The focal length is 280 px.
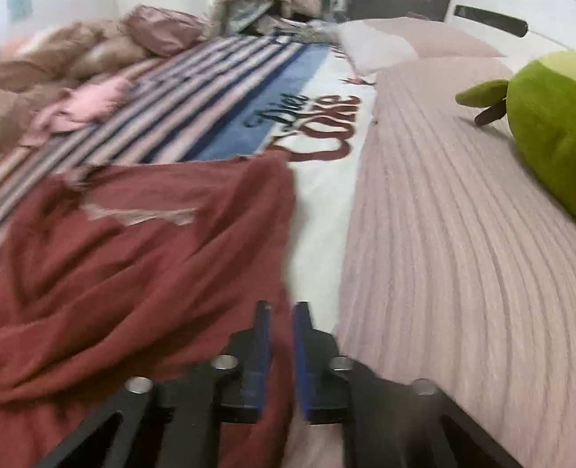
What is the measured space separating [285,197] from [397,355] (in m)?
0.15

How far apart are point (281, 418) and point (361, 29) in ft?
3.13

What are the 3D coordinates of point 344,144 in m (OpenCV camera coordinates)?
(0.071, -0.113, 0.329)

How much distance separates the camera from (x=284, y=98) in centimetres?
43.9

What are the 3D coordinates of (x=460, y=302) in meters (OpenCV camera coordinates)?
(0.081, 0.031, 0.107)

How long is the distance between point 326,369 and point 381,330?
2.16 inches

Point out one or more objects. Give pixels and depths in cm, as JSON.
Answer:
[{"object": "ribbed pale-pink cover", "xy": [454, 241], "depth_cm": 13.3}]

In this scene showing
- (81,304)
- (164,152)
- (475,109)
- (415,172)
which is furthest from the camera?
(164,152)

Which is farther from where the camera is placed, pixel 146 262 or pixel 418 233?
pixel 146 262

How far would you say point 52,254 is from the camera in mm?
187

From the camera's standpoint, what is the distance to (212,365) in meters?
0.07

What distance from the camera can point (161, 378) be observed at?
13.9 centimetres

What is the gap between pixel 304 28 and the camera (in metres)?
0.81

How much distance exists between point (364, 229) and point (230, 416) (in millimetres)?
161

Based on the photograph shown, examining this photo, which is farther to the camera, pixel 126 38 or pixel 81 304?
pixel 126 38

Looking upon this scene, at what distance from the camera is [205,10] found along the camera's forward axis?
3.758ft

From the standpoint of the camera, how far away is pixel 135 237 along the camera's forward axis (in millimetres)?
217

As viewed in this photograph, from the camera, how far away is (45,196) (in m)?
0.23
